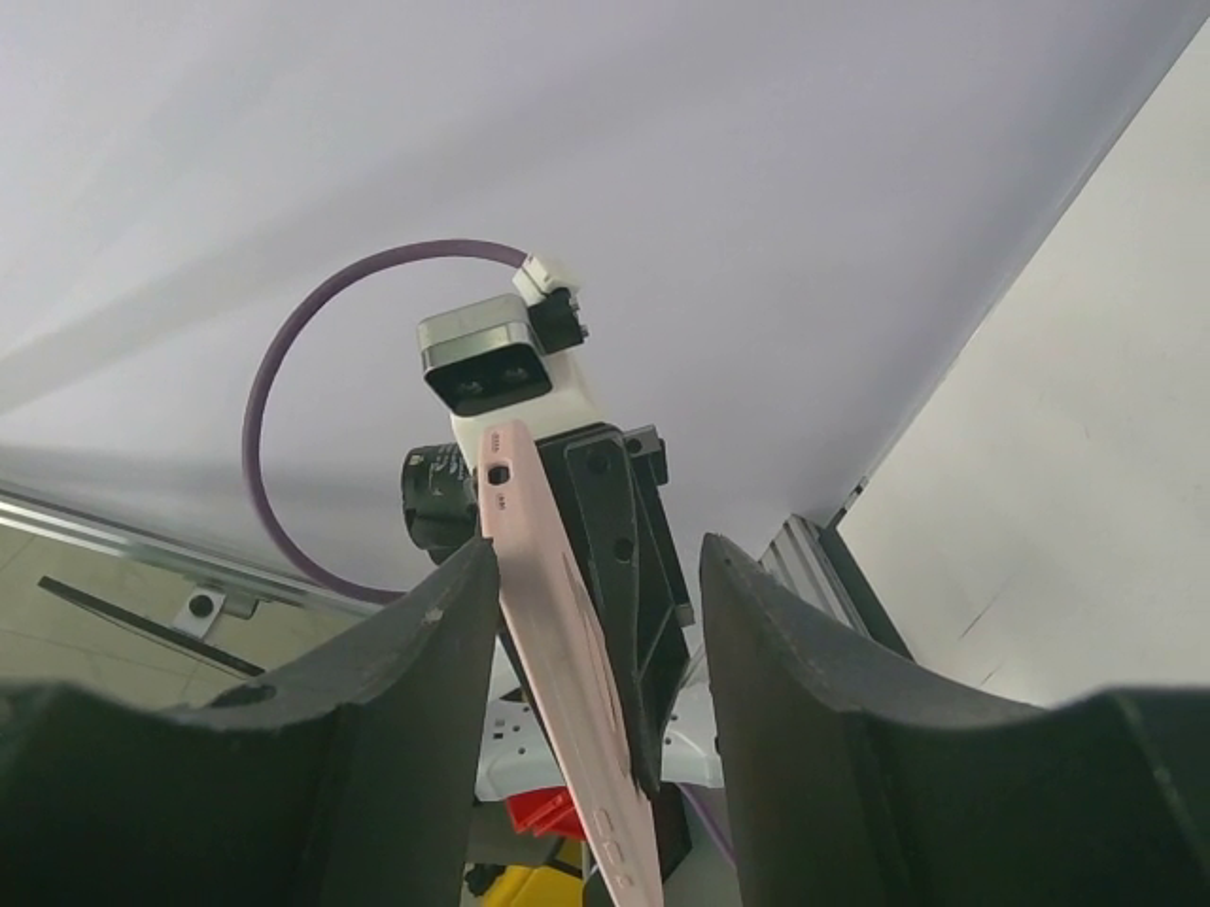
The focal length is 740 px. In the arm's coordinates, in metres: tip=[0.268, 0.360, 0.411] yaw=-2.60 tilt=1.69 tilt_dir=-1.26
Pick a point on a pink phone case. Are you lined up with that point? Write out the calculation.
Pink phone case: at (543, 596)
Spot straight below the gripper: right of the image
Offset right in the image ≈ -0.022 m
Offset up in the image ≈ 0.005 m
Image right, in the arm's axes = (cos(yaw), sin(yaw)) = (cos(-2.60), sin(-2.60)) = (-0.857, -0.516)
Image up, in the arm's axes = (-sin(yaw), cos(yaw)) = (0.516, -0.857)
Move = offset right * image right + offset up * image up = -0.022 * (-0.857, -0.516) + 0.005 * (0.516, -0.857) = (0.021, 0.007) m
Target = tip + move = (0.268, 0.360) + (0.021, 0.007) = (0.289, 0.367) m
Distance to move = sqrt(0.021^2 + 0.007^2) = 0.022 m
Lined up (within 0.02 m)? 0.022 >= 0.02, so no
